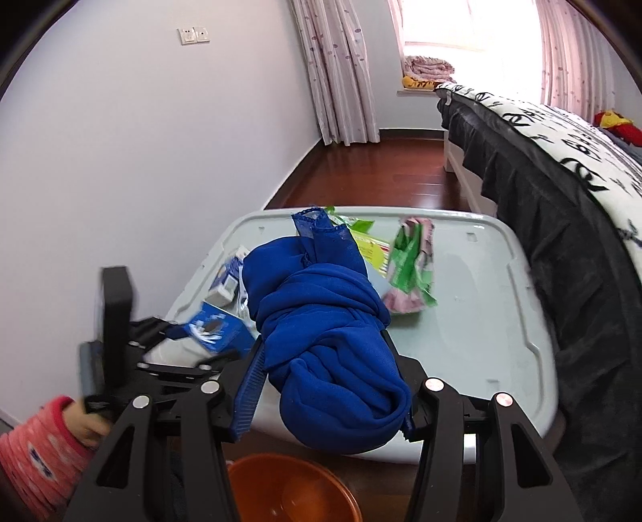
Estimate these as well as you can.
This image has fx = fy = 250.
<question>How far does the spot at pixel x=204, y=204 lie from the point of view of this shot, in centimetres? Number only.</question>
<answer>76.7</answer>
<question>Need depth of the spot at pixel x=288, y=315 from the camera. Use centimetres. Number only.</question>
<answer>9.9</answer>
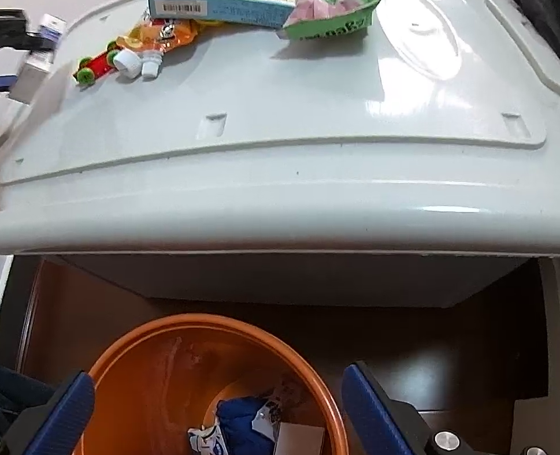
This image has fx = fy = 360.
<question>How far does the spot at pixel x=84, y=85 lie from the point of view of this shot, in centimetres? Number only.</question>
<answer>33.0</answer>
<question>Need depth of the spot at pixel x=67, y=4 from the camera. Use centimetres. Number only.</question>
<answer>72.4</answer>
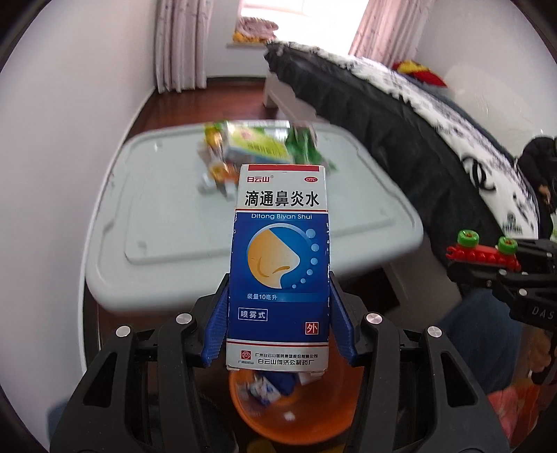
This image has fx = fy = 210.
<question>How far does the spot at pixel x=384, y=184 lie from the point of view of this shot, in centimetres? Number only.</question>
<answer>46.4</answer>
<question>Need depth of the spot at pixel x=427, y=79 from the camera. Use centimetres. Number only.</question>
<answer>150.5</answer>
